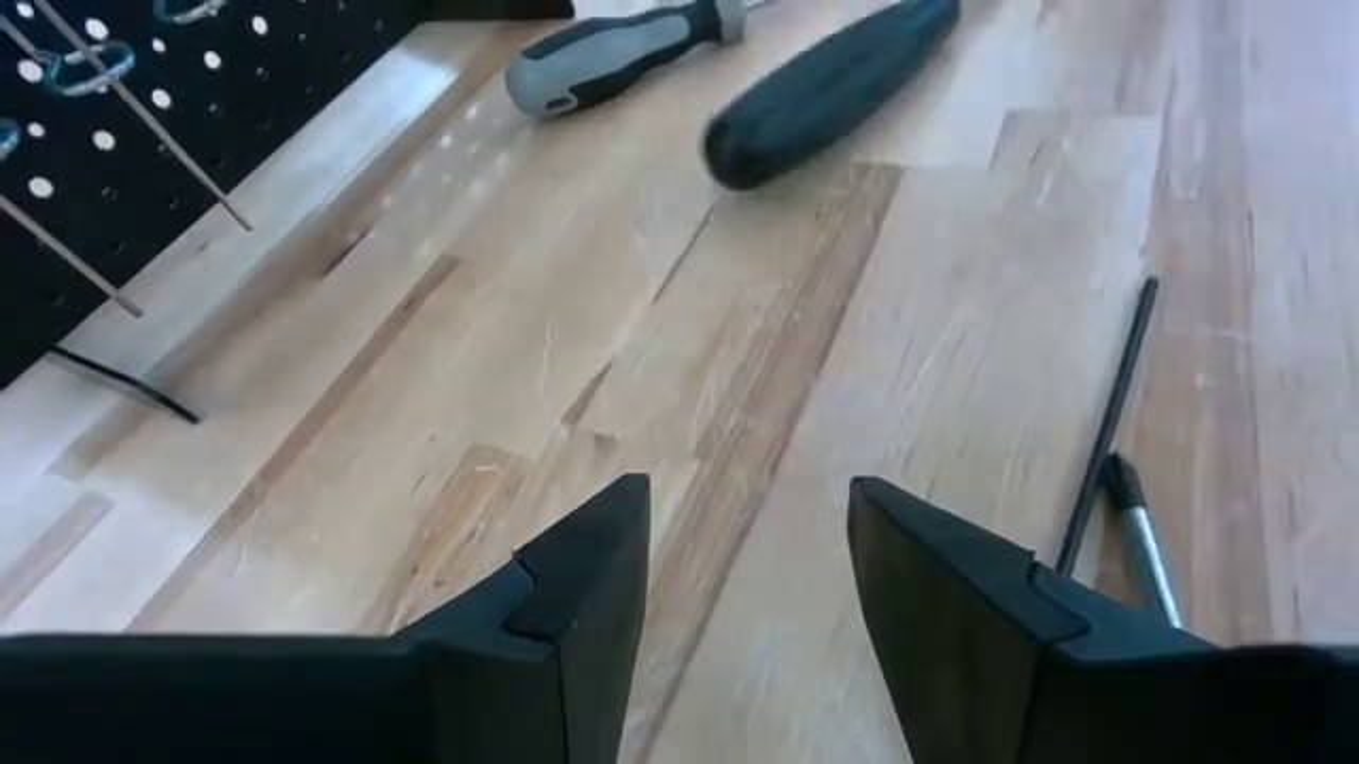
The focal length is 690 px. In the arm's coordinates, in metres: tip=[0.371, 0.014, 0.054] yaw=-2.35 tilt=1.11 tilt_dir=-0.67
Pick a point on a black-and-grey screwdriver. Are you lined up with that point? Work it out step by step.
Black-and-grey screwdriver: pixel (587, 62)
Where the gripper would land, going straight down: (782, 632)
Offset right in the picture ≈ -0.054 m
Offset up in the picture ≈ 0.221 m
Picture right, in the arm's axes = (cos(yaw), sin(yaw)) = (cos(-2.35), sin(-2.35)) = (-0.703, -0.711)
Picture up, in the arm's axes = (-sin(yaw), cos(yaw)) = (0.711, -0.703)
Move = offset right × picture right + offset up × picture up = -0.054 × (-0.703, -0.711) + 0.221 × (0.711, -0.703) = (0.195, -0.117) m
Target = tip + move = (0.371, 0.014) + (0.195, -0.117) = (0.566, -0.103) m
Distance to move = √(0.195² + (-0.117)²) = 0.227 m
Lined up (within 0.02 m)? 0.227 ≥ 0.02, so no
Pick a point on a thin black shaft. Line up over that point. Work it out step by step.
Thin black shaft: pixel (1115, 404)
Where the gripper would land, going straight down: (782, 632)
Offset right in the picture ≈ 0.081 m
Offset up in the picture ≈ 0.043 m
Picture right, in the arm's axes = (cos(yaw), sin(yaw)) = (cos(-2.35), sin(-2.35)) = (-0.703, -0.711)
Picture up, in the arm's axes = (-sin(yaw), cos(yaw)) = (0.711, -0.703)
Move = offset right × picture right + offset up × picture up = 0.081 × (-0.703, -0.711) + 0.043 × (0.711, -0.703) = (-0.026, -0.088) m
Target = tip + move = (0.371, 0.014) + (-0.026, -0.088) = (0.345, -0.074) m
Distance to move = √((-0.026)² + (-0.088)²) = 0.092 m
Lined up to begin with (within 0.02 m)? 0.092 ≥ 0.02, so no
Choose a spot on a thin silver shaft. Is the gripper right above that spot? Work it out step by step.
Thin silver shaft: pixel (153, 119)
Where the gripper would land, going straight down: (782, 632)
Offset right in the picture ≈ -0.200 m
Offset up in the picture ≈ 0.172 m
Picture right, in the arm's axes = (cos(yaw), sin(yaw)) = (cos(-2.35), sin(-2.35)) = (-0.703, -0.711)
Picture up, in the arm's axes = (-sin(yaw), cos(yaw)) = (0.711, -0.703)
Move = offset right × picture right + offset up × picture up = -0.200 × (-0.703, -0.711) + 0.172 × (0.711, -0.703) = (0.263, 0.021) m
Target = tip + move = (0.371, 0.014) + (0.263, 0.021) = (0.634, 0.035) m
Distance to move = √(0.263² + 0.021²) = 0.264 m
Lined up (within 0.02 m)? 0.264 ≥ 0.02, so no
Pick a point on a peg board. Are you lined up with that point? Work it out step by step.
Peg board: pixel (238, 75)
Where the gripper would land, going straight down: (782, 632)
Offset right in the picture ≈ -0.190 m
Offset up in the picture ≈ 0.215 m
Picture right, in the arm's axes = (cos(yaw), sin(yaw)) = (cos(-2.35), sin(-2.35)) = (-0.703, -0.711)
Picture up, in the arm's axes = (-sin(yaw), cos(yaw)) = (0.711, -0.703)
Move = offset right × picture right + offset up × picture up = -0.190 × (-0.703, -0.711) + 0.215 × (0.711, -0.703) = (0.286, -0.016) m
Target = tip + move = (0.371, 0.014) + (0.286, -0.016) = (0.657, -0.002) m
Distance to move = √(0.286² + (-0.016)²) = 0.286 m
Lined up (within 0.02 m)? 0.286 ≥ 0.02, so no
